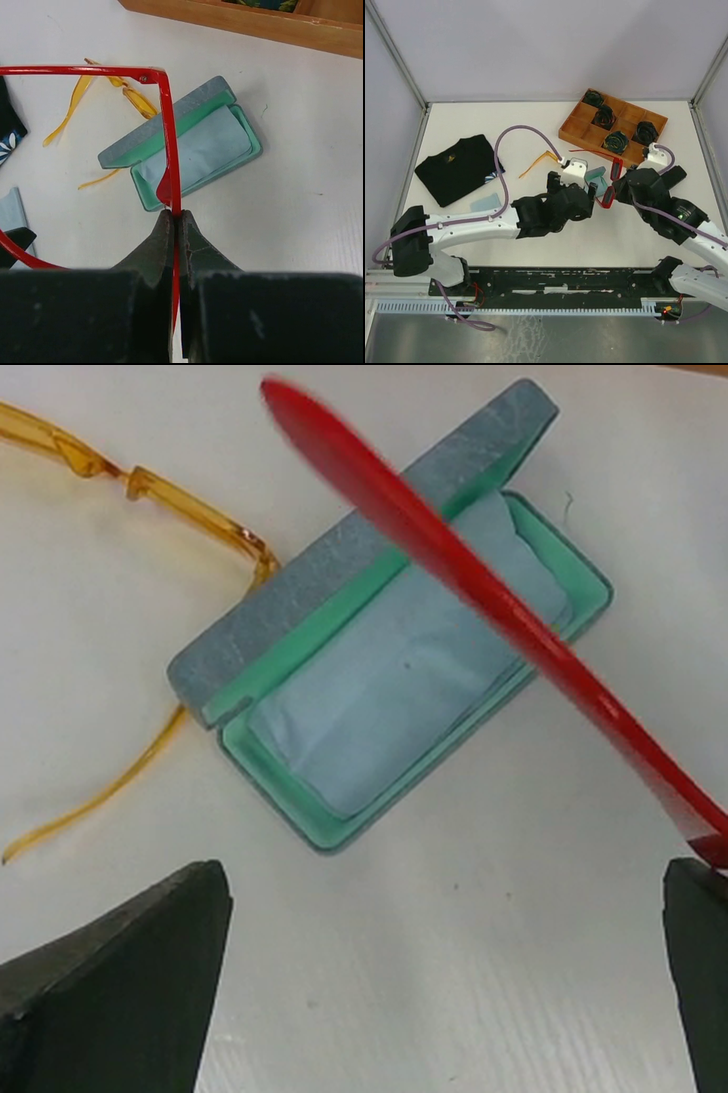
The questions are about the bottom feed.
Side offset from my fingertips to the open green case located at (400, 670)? Roughly 1.8cm left for the open green case located at (400, 670).
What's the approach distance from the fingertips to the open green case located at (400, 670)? Around 16.4cm forward.
